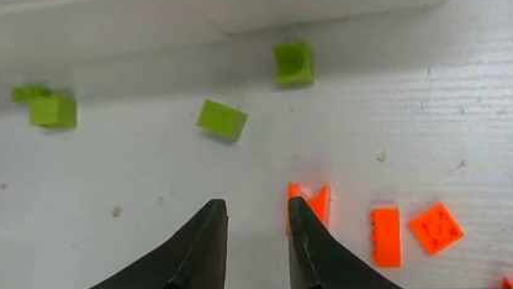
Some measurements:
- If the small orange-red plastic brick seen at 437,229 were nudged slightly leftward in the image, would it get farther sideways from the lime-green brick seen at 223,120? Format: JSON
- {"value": "no"}
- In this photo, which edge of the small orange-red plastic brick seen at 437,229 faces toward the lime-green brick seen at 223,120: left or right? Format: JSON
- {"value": "left"}
